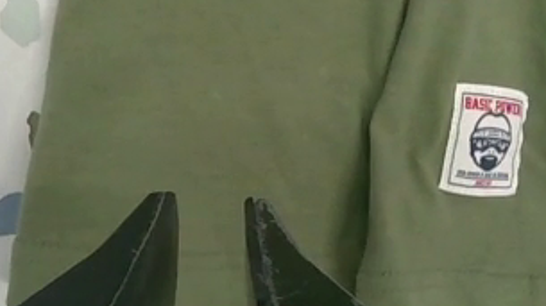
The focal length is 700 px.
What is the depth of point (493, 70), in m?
0.273
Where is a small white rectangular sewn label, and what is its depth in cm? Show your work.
Location: (484, 142)
Edge pixels: (476, 196), (491, 86)
Size in the image = sqrt((491 - 476)**2 + (196 - 86)**2) = 111 px
Real size ~ 4.2 cm
Depth = focal length * real size / size in the image = 700 * 4.2 / 111 = 26.5 cm
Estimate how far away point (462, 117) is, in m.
0.258
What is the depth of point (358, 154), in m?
0.255
